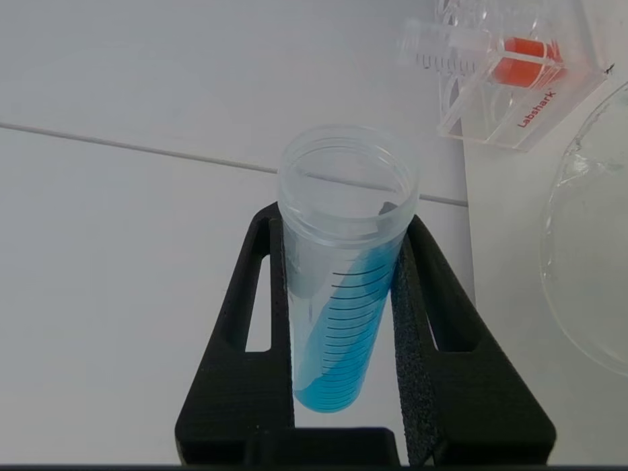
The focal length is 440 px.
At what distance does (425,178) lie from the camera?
1.523ft

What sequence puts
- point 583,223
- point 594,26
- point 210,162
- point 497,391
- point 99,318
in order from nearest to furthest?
point 497,391 < point 583,223 < point 594,26 < point 99,318 < point 210,162

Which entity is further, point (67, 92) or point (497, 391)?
point (67, 92)

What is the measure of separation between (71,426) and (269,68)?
0.393m

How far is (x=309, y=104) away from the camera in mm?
474

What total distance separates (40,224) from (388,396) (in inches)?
13.46

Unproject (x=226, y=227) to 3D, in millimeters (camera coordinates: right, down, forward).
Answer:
(-81, -7, 400)

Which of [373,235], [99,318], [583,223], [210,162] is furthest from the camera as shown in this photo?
[210,162]

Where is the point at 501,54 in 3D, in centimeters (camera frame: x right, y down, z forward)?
(12.0, -11.6, 28.2)

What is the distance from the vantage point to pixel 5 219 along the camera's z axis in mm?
380

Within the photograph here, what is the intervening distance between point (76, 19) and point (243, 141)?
9.56 inches

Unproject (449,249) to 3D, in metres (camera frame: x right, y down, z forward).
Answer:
(0.134, 0.014, 0.435)

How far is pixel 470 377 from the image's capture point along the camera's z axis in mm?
73

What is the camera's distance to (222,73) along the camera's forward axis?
0.471m

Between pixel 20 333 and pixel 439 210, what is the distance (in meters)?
0.398

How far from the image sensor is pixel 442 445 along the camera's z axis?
6.5 centimetres

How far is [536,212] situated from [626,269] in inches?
9.07

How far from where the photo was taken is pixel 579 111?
30.8 cm

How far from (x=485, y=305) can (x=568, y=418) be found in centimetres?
13.4

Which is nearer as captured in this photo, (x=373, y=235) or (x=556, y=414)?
(x=373, y=235)

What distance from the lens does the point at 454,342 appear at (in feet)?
0.288

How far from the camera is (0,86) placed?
42.5cm
